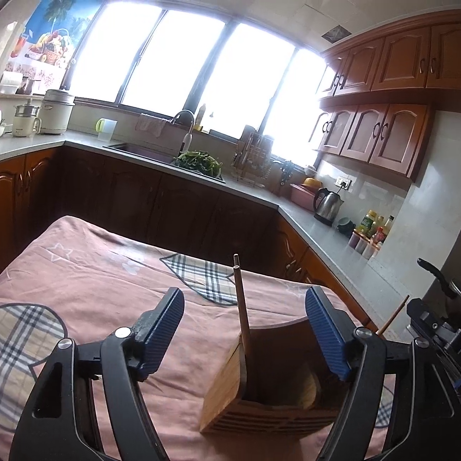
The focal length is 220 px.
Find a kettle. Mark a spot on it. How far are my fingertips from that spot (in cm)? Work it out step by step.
Where the fingertips would meet: at (242, 290), depth ≈ 13.1 cm
Kettle: at (327, 210), depth ≈ 142.1 cm
Forward = object depth - fingertip depth = 142.1 - 13.1 = 129.0 cm
Right of the fingertips ≈ 57.9 cm
Down from the fingertips ≈ -18.8 cm
Distance = √(forward² + right² + down²) = √(129.0² + 57.9² + (-18.8)²) = 142.6 cm
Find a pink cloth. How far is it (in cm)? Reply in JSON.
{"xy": [98, 279], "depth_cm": 32.0}
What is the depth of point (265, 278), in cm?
56.2
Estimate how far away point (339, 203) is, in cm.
140.2
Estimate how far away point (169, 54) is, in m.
1.387
